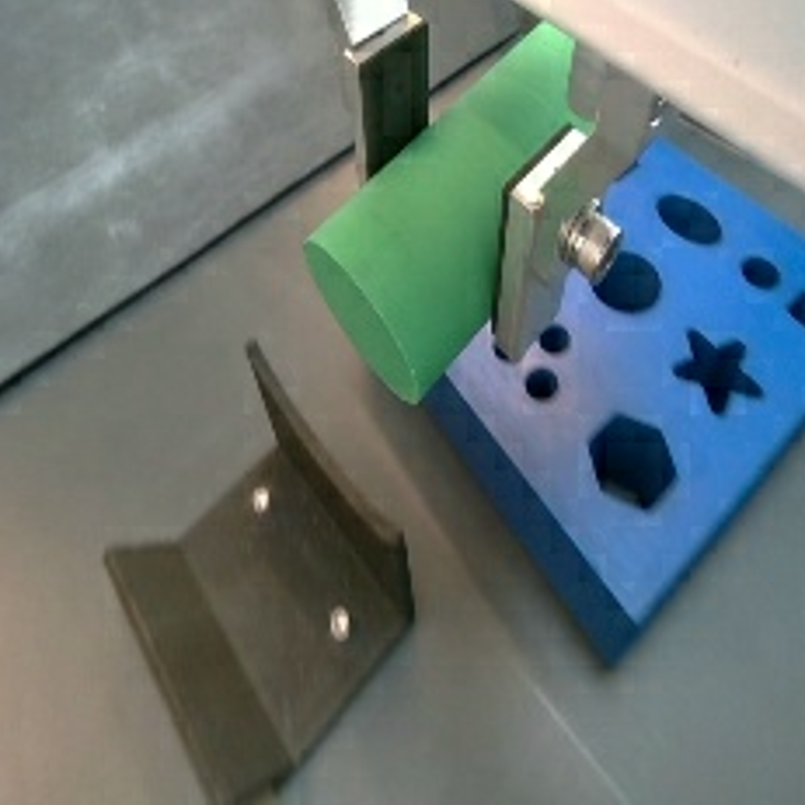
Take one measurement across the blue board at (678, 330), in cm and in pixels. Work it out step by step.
Real size ≈ 23.2 cm
Edge pixels: (517, 536), (769, 215)
Size in the image = √((769 − 517)² + (536 − 215)²) = 408 px
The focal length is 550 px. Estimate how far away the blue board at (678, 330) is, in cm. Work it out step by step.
Depth = focal length × real size / size in the image = 550 × 23.2 / 408 = 31.3 cm
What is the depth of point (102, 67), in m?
0.41
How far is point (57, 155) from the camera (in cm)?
39.5
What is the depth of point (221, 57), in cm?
45.0
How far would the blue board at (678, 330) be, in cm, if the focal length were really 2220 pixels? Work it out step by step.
Depth = focal length × real size / size in the image = 2220 × 23.2 / 408 = 126.2 cm
